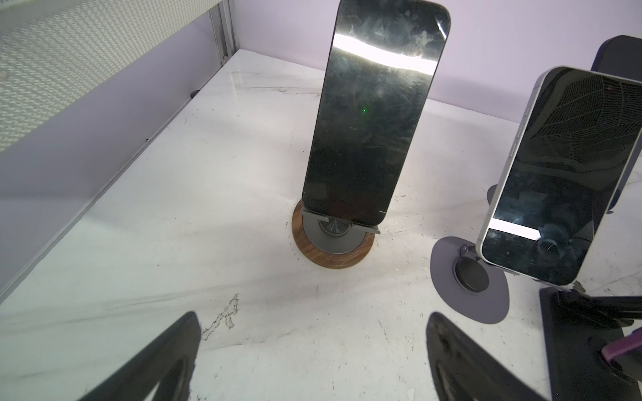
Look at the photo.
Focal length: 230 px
Is the wood-ringed stand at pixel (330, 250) still farther away than 50 millimeters along the line the tool tip is pointing? True or false? True.
What's the approach distance from the fingertips to the upright phone? [millimeters] Just the number. 108
Tell me whether the upright phone is above or below the gripper axis in the wrist view, and how far. [millimeters] 65 up
For the upright phone, what's the left/right correction for the gripper? [millimeters] 43 to the right
